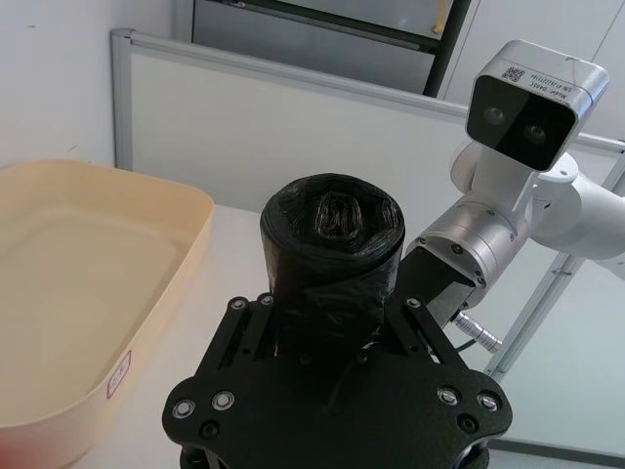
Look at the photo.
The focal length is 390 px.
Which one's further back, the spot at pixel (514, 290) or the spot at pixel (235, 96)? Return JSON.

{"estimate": "spot at pixel (514, 290)"}

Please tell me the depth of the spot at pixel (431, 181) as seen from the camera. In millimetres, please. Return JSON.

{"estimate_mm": 694}

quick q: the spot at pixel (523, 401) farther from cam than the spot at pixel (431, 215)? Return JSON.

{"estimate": true}

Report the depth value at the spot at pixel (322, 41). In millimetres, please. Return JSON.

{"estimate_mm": 800}

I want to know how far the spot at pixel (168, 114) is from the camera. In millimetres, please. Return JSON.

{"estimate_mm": 667}

